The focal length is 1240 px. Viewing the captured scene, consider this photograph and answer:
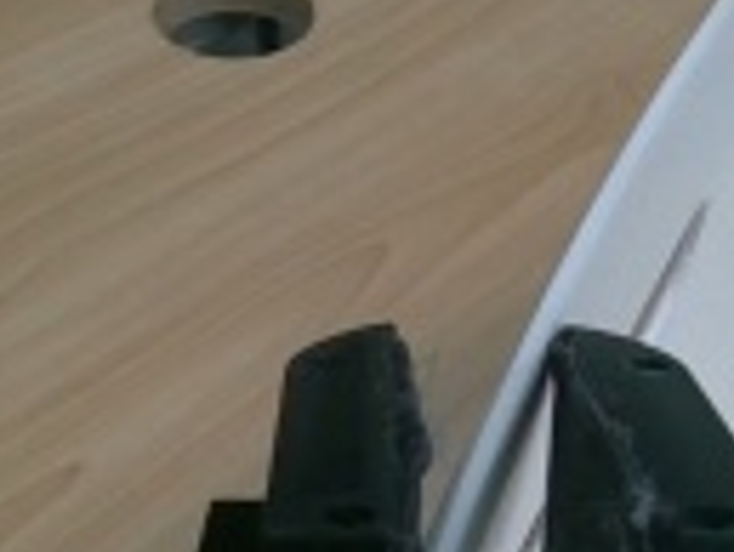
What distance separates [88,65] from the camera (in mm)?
369

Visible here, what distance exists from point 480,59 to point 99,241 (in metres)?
0.134

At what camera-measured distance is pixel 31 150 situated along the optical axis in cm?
34.1

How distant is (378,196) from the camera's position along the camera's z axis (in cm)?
33.6

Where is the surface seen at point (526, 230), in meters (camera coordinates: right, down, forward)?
(0.042, -0.011, 0.331)

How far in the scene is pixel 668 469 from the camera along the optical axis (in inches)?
3.12

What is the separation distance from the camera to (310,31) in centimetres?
38.9

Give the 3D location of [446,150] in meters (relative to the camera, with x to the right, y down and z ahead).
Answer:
(0.022, -0.034, 0.352)

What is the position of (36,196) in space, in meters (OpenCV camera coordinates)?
(-0.087, -0.020, 0.328)

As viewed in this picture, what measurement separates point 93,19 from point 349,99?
85mm

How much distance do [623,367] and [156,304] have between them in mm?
218

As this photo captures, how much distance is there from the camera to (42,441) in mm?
272

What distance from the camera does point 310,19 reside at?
392 mm

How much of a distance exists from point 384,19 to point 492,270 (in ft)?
0.366

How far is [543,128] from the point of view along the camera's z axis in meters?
0.361

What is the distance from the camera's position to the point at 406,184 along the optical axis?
1.116 feet
